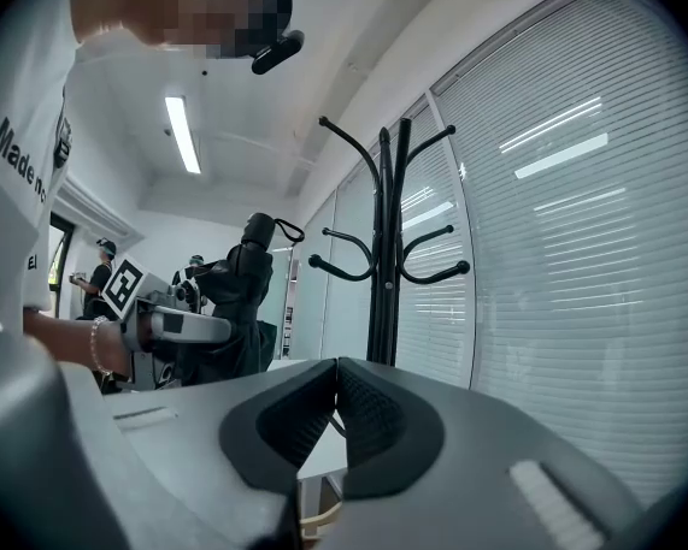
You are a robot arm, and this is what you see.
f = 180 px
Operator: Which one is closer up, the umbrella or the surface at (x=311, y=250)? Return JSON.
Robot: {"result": "umbrella"}
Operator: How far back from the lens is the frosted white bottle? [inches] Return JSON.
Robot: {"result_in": null}
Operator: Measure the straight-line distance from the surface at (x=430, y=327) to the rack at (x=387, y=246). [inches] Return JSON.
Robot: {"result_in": 24.2}
